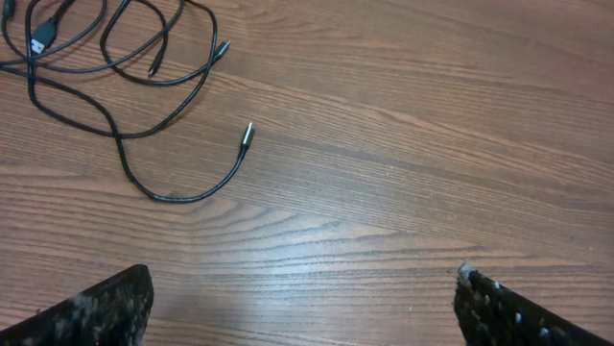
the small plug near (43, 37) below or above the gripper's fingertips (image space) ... above
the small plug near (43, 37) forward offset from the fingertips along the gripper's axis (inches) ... 12.4
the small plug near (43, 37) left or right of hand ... left
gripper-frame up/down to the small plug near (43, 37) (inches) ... 2.3 up
